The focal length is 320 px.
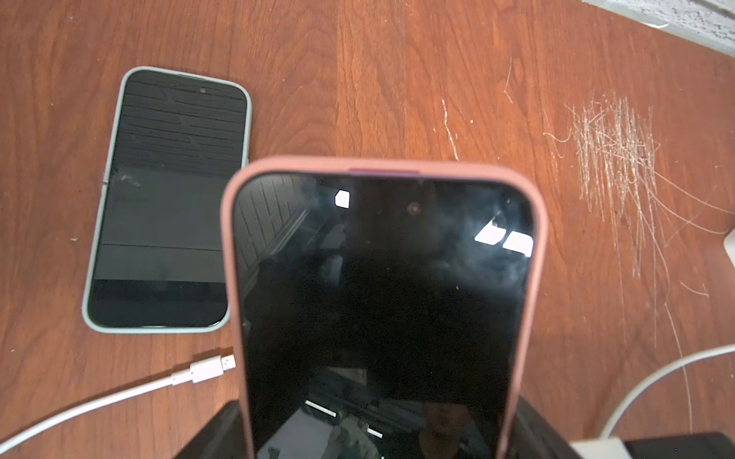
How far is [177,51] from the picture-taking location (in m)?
0.215

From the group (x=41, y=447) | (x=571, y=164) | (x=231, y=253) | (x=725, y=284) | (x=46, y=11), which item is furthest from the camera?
(x=725, y=284)

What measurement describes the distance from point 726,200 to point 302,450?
52.1cm

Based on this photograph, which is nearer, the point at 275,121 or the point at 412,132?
the point at 275,121

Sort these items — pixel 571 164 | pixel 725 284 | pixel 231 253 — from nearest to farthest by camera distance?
pixel 231 253, pixel 571 164, pixel 725 284

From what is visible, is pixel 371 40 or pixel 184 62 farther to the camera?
pixel 371 40

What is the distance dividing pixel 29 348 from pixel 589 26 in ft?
1.736

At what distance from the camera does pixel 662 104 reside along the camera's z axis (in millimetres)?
352

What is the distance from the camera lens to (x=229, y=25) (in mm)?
227

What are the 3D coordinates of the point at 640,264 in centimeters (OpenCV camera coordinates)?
(26.5, 3.1, 29.8)

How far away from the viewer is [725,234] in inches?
13.55

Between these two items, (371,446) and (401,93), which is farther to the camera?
(401,93)

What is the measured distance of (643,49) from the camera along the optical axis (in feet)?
1.182

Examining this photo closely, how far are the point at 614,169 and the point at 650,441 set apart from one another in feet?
0.973

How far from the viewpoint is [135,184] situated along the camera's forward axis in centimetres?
19.0

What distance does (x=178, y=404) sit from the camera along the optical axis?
184 millimetres

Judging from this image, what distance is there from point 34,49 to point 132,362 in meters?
0.183

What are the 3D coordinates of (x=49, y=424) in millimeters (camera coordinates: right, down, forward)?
(-161, 92, 168)

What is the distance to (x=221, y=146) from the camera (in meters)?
0.205

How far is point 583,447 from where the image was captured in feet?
0.315

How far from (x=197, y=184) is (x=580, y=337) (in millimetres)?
314

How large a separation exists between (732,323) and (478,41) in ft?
1.256

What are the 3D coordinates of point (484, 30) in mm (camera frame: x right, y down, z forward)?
(112, -178, 295)
